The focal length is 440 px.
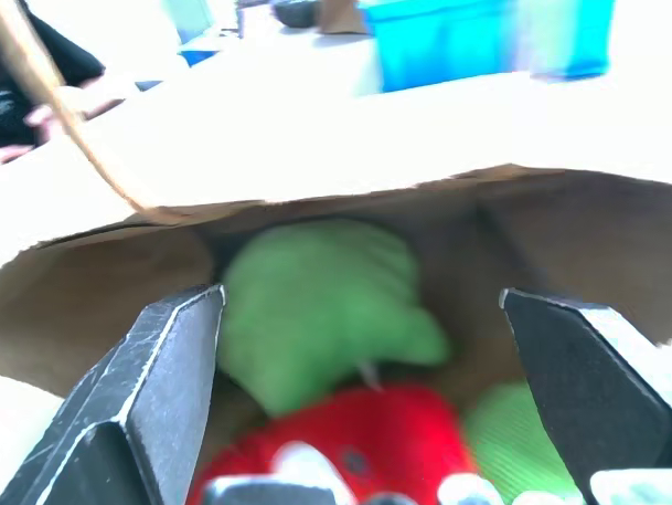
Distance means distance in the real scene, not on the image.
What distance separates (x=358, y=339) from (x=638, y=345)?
98 mm

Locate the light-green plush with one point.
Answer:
(319, 305)

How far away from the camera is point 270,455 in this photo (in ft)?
0.410

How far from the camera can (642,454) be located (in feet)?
0.205

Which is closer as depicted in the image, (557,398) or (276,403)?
(557,398)

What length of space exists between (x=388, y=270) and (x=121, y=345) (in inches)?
4.54

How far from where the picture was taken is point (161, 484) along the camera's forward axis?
0.208 ft

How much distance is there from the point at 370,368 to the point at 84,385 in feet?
0.356

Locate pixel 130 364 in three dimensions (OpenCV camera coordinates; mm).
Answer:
(-31, 17, 65)

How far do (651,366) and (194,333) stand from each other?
0.075 m

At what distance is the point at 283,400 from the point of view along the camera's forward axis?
0.145 m

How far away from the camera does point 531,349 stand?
9.3cm

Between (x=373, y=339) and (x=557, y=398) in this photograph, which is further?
(x=373, y=339)

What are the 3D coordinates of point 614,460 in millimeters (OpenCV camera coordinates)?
(43, 32, 67)

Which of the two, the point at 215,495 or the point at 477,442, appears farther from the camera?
the point at 477,442

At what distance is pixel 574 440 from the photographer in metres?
0.077

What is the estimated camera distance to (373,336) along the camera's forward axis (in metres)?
0.157

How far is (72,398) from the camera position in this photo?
60 millimetres
